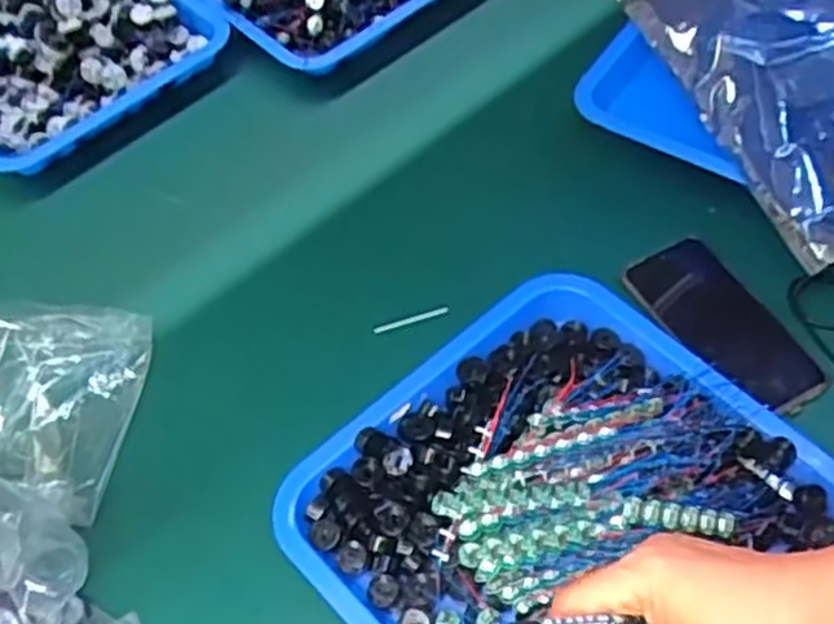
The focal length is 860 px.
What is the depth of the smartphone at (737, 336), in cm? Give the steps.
Opposite edges: (653, 253), (802, 405)
Real size across the view ≈ 16.2 cm
Size in pixels = sqrt((802 - 653)^2 + (405 - 253)^2) = 213 px
Distance = focal length * real size / size in pixels = 860 * 16.2 / 213 = 65.4 cm
